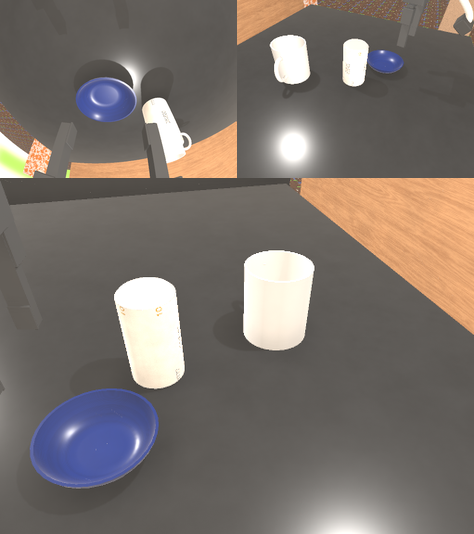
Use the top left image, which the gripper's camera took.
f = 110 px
From the wrist camera, does the bowl show up left or right of the gripper? Tell me briefly. Answer: The answer is left.
The can: nearer than 8 cm to the end effector's fingertips? True or false? Answer: False.
What's the forward offset of the bowl from the fingertips along the tool axis? Use centimetres. Tell me briefly. Answer: Roughly 11.6 cm.
